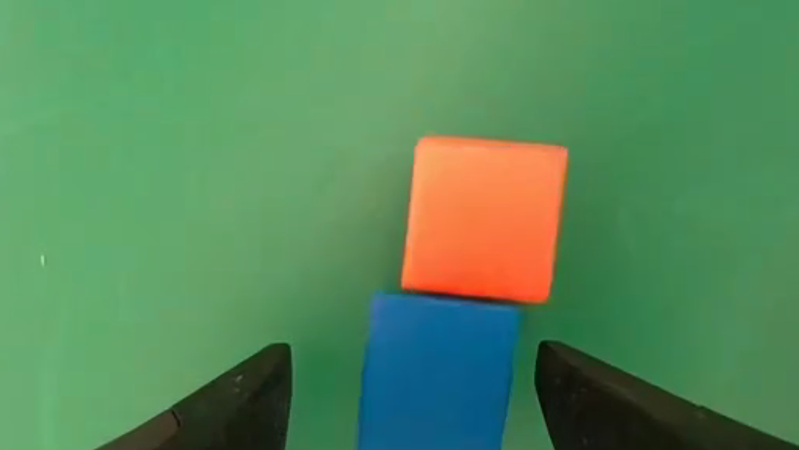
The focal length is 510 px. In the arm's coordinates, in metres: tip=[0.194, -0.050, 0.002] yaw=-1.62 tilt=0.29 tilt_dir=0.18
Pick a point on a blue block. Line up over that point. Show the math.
Blue block: pixel (442, 342)
Going straight down, the gripper lands at: (411, 371)
Gap right in the image ~ 0.006 m
Gap up in the image ~ 0.007 m
Image right, in the arm's axes = (cos(yaw), sin(yaw)) = (cos(-1.62), sin(-1.62)) = (-0.049, -0.999)
Image up, in the arm's axes = (-sin(yaw), cos(yaw)) = (0.999, -0.049)
Move = gap right * image right + gap up * image up = 0.006 * (-0.049, -0.999) + 0.007 * (0.999, -0.049) = (0.007, -0.006) m
Target = tip + move = (0.194, -0.050) + (0.007, -0.006) = (0.201, -0.056) m
Distance to move = sqrt(0.007**2 + (-0.006)**2) = 0.009 m
Lined up before moving (within 0.02 m)? 0.009 < 0.02, so yes
